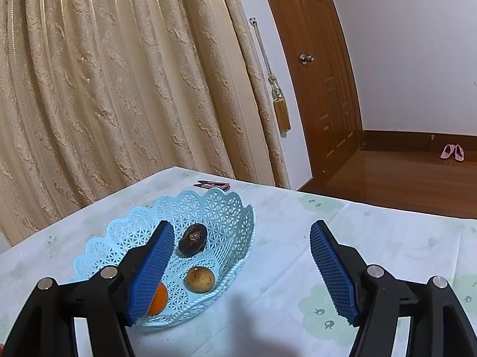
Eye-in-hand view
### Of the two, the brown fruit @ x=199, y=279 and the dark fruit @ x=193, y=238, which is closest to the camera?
The brown fruit, I think.

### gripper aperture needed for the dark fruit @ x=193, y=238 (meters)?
About 0.029 m.

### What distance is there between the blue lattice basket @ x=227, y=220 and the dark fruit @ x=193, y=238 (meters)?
0.045 m

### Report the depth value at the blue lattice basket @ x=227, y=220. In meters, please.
Somewhere near 0.274 m.

